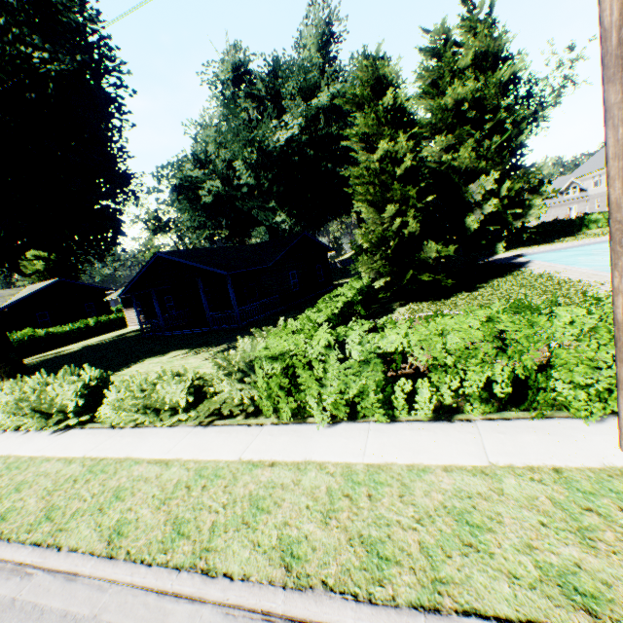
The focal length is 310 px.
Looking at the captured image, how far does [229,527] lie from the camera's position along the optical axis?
13.4 ft

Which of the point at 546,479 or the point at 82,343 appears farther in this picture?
the point at 82,343

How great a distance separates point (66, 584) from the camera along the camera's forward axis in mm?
3875

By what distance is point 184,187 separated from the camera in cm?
3194

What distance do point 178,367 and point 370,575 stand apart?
11842mm

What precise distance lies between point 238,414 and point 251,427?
0.81m

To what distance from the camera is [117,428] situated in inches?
314

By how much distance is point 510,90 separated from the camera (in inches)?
1216

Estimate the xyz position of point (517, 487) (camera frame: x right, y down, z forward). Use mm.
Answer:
(2508, 2141, 3795)

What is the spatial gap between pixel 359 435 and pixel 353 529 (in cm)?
191

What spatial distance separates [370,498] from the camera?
407cm

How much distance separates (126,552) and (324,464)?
2.84 metres

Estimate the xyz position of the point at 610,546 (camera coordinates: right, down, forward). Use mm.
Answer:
(2823, 2217, 2938)

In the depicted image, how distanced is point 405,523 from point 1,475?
848 cm

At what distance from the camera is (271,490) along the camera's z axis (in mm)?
4613

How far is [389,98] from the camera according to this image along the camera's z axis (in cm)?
1491

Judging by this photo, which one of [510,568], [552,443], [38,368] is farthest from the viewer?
[38,368]

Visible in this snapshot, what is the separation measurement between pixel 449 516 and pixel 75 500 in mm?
5948

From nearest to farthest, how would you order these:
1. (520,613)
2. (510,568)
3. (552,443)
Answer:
(520,613), (510,568), (552,443)

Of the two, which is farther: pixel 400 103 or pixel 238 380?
pixel 400 103

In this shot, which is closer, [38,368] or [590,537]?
[590,537]

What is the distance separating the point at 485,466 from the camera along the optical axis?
166 inches

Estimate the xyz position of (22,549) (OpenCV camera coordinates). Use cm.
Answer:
(-412, 340, 445)
